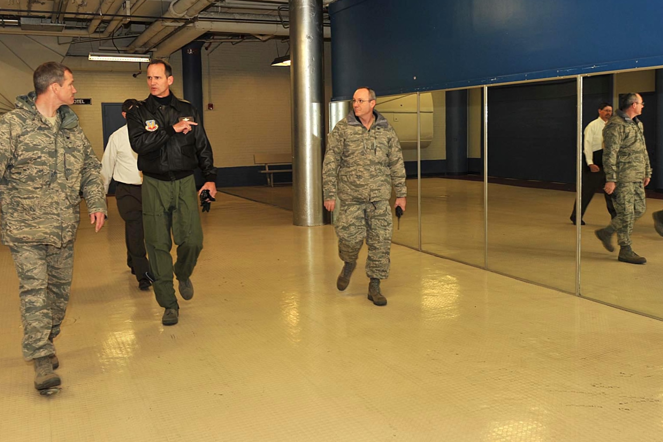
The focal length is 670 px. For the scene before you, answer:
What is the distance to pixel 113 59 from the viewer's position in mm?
12848

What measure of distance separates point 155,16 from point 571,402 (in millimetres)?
10113

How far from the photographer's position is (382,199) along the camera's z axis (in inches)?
200

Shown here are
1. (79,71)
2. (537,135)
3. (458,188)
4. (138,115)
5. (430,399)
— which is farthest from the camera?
(79,71)

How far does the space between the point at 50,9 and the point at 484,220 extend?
831 centimetres

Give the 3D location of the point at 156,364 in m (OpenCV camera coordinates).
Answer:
(-1.04, 0.85, 4.04)

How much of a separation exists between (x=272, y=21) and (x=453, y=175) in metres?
6.18

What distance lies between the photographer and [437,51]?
6979 millimetres

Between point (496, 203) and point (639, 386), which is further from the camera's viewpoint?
point (496, 203)

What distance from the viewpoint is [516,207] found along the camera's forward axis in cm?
618

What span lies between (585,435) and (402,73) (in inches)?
216

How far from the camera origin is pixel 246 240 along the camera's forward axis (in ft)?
27.6

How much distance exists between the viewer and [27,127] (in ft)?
11.6

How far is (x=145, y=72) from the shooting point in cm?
1626

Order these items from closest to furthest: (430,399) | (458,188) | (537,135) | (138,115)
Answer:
(430,399), (138,115), (537,135), (458,188)

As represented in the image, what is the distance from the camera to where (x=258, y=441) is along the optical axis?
298 cm

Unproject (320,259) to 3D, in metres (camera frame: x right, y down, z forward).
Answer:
(-0.11, 0.40, 7.05)

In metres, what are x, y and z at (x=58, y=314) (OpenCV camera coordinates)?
(-1.56, 0.54, 3.90)

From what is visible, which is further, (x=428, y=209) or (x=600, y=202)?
(x=428, y=209)

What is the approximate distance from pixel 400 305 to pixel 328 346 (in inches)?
42.7

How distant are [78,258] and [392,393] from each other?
16.6 ft

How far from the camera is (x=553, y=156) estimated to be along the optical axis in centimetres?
571
